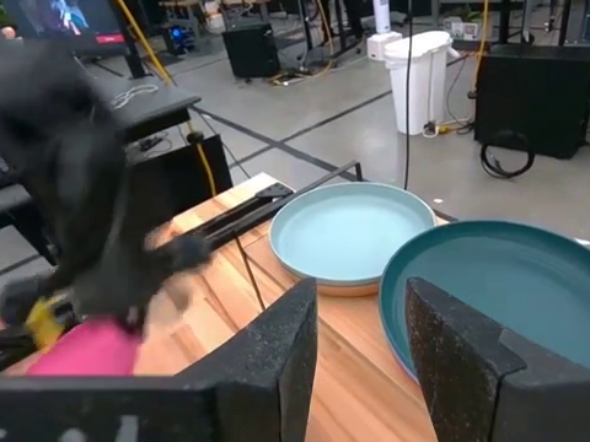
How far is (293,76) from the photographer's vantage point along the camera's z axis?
485.2cm

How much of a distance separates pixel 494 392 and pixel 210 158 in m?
1.663

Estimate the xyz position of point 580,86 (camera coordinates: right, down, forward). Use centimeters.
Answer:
(155.8, -73.5, 203.4)

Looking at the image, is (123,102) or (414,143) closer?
(123,102)

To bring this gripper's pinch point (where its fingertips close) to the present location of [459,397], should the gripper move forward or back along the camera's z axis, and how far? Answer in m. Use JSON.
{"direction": "back", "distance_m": 0.037}

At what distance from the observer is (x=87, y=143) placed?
0.293 meters

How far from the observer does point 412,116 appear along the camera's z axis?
2.961 meters

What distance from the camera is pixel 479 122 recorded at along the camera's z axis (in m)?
2.489

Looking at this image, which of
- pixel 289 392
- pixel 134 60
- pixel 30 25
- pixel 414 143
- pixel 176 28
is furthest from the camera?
pixel 176 28

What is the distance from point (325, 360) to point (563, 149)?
2.433 meters

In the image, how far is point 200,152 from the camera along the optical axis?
5.293ft

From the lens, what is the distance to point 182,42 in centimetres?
637.3

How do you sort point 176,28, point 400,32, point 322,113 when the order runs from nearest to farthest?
point 322,113 < point 400,32 < point 176,28

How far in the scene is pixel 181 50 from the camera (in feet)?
21.066

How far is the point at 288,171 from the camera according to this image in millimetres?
2872

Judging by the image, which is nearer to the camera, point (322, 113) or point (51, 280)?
point (51, 280)

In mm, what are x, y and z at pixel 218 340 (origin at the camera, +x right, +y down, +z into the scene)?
(-111, 176, 592)

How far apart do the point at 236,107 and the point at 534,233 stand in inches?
167.26

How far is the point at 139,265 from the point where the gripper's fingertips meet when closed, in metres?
0.261

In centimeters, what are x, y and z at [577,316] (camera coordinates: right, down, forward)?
(22.6, 7.7, 29.8)

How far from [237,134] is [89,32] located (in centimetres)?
262.7

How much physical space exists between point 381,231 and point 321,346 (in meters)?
0.187

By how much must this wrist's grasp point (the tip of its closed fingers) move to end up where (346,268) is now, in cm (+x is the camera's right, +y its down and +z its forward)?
(3.6, 3.2, 32.2)

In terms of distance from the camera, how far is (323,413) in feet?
1.523

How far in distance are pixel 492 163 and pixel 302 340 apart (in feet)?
8.707

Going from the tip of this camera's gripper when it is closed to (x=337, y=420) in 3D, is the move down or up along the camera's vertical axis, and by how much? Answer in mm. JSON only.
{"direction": "down", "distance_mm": 212}

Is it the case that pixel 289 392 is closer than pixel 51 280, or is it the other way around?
pixel 289 392
